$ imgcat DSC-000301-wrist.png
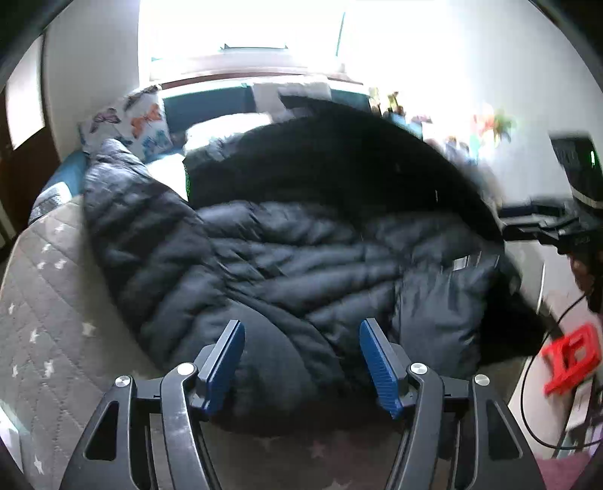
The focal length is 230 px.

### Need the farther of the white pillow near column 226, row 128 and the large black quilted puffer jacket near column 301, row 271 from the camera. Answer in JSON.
{"result": "white pillow"}

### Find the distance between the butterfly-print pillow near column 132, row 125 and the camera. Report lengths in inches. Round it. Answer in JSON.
{"result_in": 36}

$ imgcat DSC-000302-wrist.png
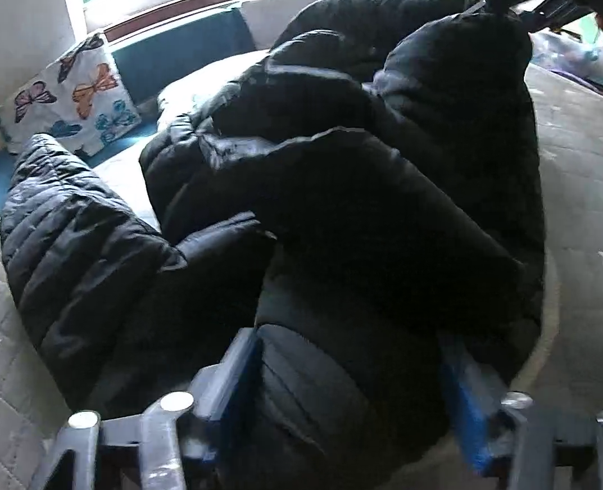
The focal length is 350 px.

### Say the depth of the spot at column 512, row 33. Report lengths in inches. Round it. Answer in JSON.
{"result_in": 6}

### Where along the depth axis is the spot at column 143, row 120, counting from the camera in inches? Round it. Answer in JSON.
{"result_in": 52}

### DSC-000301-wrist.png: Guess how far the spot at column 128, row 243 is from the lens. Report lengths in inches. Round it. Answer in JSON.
{"result_in": 6}

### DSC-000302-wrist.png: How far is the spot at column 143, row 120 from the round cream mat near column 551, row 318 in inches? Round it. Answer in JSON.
{"result_in": 60}

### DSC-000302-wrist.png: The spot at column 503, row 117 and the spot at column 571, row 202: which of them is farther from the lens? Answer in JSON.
{"result": "spot at column 571, row 202"}

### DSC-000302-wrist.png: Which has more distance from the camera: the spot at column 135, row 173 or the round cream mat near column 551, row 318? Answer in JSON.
{"result": "spot at column 135, row 173"}

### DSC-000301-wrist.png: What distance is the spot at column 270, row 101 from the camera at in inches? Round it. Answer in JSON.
{"result_in": 54}

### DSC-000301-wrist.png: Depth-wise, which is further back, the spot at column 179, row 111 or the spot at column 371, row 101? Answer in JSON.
{"result": "spot at column 371, row 101"}

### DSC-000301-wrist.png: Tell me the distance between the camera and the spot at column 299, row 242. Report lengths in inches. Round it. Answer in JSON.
{"result_in": 9}

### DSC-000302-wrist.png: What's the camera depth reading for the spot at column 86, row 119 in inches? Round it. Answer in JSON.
{"result_in": 45}

